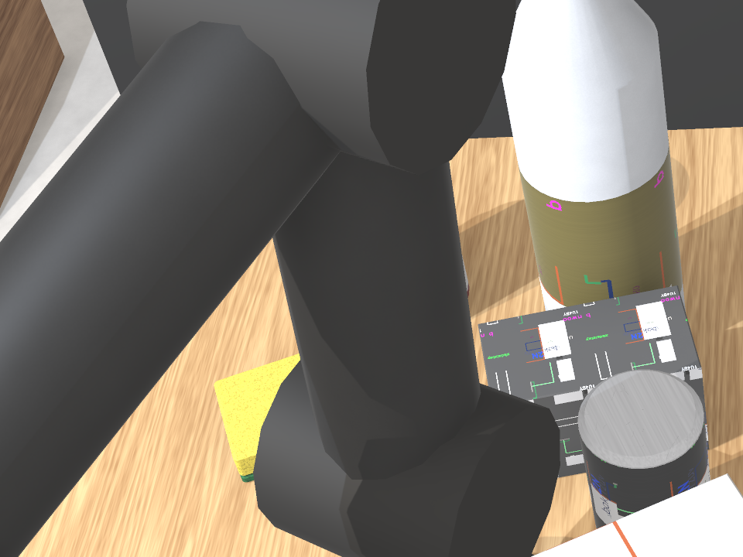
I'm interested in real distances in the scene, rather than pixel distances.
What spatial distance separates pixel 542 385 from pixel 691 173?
276 millimetres

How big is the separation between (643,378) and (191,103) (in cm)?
38.6

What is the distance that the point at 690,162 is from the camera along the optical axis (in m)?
1.187

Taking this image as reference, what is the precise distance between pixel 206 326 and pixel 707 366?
344 mm

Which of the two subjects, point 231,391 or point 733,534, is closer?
point 733,534

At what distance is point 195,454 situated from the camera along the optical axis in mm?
1093

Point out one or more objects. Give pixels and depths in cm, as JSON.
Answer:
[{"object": "can", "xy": [641, 442], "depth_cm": 87.7}]

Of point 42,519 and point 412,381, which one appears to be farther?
point 412,381

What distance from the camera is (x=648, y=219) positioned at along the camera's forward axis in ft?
3.214

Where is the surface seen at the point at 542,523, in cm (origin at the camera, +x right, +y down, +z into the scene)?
(8.3, 11.9, 82.7)

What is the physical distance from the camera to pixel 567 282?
40.05 inches

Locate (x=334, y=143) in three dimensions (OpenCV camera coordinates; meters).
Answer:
(-0.013, -0.049, 0.620)

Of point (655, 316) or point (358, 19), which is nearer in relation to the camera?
point (358, 19)

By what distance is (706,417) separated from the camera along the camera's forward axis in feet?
3.256

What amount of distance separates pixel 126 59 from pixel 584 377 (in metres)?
0.599

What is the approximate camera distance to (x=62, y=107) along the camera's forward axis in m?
2.479

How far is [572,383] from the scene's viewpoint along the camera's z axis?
97.0 cm

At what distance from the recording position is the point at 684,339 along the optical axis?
3.203 feet
